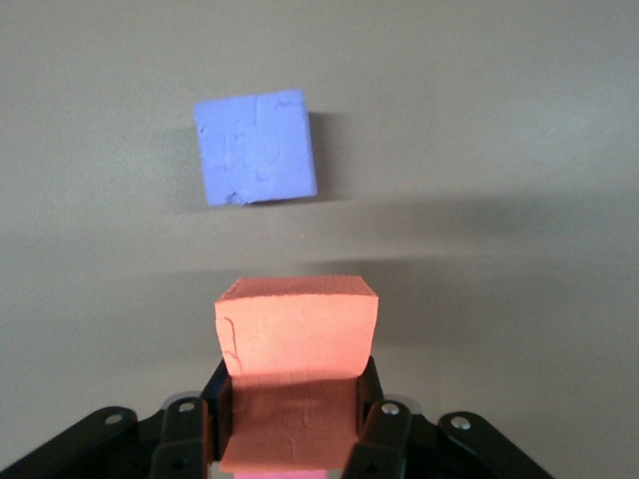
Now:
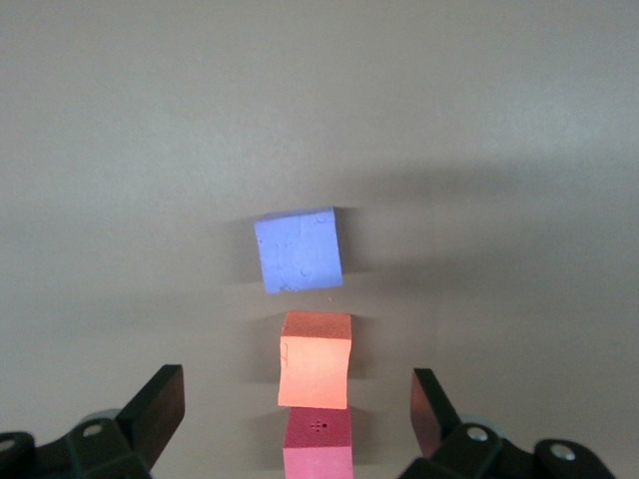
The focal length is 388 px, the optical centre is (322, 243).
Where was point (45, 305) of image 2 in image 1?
out of view
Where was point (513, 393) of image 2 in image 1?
[535, 364]
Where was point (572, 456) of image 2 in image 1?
on the gripper
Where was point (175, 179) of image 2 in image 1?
[101, 72]
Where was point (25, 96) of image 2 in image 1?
out of view
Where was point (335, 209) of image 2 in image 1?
[309, 114]
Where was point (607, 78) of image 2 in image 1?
out of view
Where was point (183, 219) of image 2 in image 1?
[112, 125]
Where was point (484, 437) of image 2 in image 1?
on the gripper
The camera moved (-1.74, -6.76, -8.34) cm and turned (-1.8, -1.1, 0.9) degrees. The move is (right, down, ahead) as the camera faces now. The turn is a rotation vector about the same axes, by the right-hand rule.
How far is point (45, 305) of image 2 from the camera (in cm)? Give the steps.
Same point in image 1: out of view, so can't triangulate
Estimated depth ≈ 37.8 cm
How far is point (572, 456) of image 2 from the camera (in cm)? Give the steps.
Same point in image 1: it moves with the camera, so can't triangulate
Estimated depth ≈ 9.4 cm
